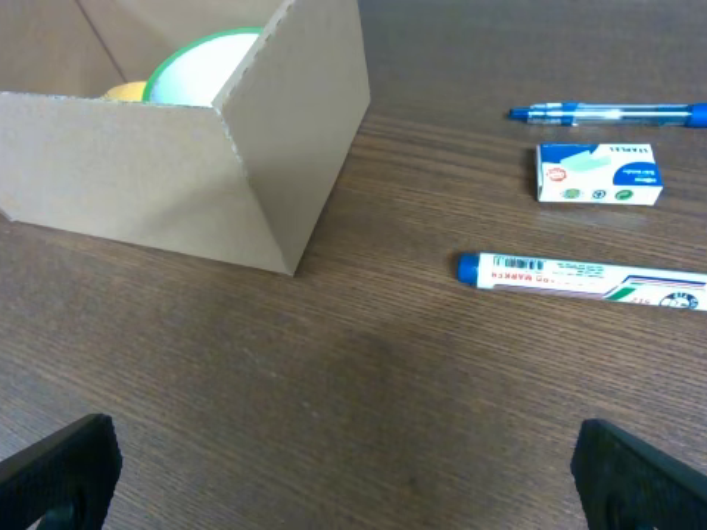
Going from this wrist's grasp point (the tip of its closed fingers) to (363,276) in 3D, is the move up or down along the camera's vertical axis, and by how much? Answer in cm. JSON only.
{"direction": "up", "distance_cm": 2.9}

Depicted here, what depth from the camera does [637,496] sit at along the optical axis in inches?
2.99

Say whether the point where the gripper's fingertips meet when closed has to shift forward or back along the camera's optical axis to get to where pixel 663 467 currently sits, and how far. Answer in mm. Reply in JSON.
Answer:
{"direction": "back", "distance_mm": 23}

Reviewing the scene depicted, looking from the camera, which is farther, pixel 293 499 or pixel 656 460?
pixel 293 499

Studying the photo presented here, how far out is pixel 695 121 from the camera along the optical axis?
0.805ft

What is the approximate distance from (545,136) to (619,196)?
0.191ft

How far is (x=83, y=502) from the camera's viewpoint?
0.08 metres

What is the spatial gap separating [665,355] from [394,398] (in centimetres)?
10.9

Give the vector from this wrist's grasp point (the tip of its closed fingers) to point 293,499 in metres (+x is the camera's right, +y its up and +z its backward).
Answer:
(-0.021, -0.055, -0.086)

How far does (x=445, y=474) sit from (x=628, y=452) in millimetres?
112

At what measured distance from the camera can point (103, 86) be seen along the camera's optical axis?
1.075 feet

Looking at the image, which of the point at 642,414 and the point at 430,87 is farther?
the point at 430,87

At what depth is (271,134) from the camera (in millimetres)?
187

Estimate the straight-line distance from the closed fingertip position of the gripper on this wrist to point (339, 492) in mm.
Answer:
100

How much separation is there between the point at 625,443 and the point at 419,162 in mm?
206

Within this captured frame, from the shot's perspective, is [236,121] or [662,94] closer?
[236,121]

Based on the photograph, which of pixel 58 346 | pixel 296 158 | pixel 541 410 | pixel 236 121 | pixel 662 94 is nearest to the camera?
pixel 236 121

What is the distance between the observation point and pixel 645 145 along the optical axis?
0.758ft

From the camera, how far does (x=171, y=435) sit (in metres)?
0.20

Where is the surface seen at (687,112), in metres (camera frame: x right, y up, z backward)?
(0.172, 0.079, -0.246)

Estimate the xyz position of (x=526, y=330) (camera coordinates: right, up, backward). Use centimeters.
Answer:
(7.4, -2.8, -20.5)

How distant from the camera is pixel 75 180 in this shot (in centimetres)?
22.0

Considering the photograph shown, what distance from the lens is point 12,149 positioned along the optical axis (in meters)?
0.21

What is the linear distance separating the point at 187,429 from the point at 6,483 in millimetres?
145

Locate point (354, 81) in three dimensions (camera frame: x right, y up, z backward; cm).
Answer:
(0.0, 10.1, -26.3)

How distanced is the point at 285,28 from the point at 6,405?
0.21m

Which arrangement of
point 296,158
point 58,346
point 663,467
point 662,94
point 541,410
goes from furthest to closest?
point 662,94, point 58,346, point 296,158, point 541,410, point 663,467
